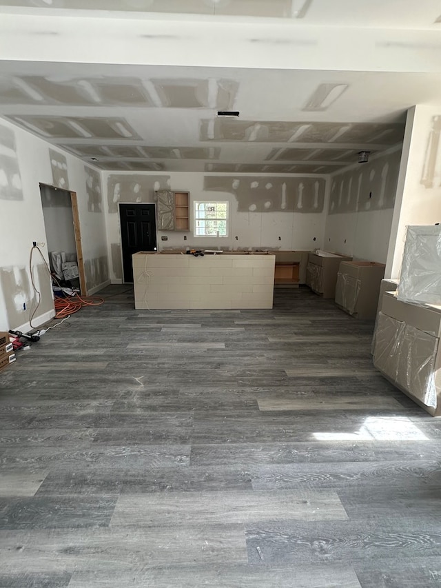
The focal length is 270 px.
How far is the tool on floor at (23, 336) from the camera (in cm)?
353.7
